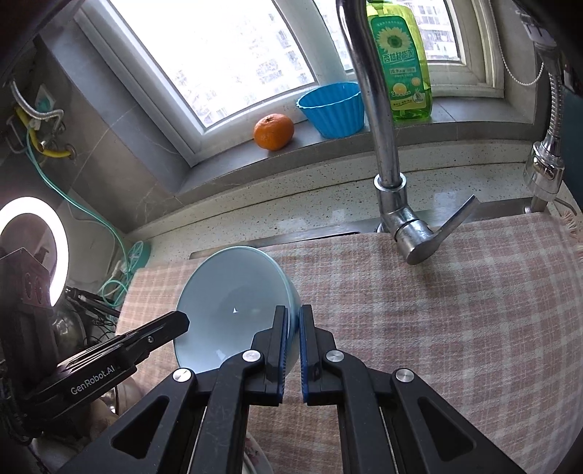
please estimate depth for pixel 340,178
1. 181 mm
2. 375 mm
2. 375 mm
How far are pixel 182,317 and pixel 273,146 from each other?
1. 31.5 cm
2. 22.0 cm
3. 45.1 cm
1. 31.5 cm
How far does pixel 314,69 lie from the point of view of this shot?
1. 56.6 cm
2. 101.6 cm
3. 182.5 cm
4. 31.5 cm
4. 31.5 cm
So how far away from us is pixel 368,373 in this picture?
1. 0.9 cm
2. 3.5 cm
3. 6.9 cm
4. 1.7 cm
3. 6.9 cm
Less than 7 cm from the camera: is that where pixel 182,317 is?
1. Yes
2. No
2. No
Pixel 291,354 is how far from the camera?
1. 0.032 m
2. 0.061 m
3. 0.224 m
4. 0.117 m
4. 0.117 m
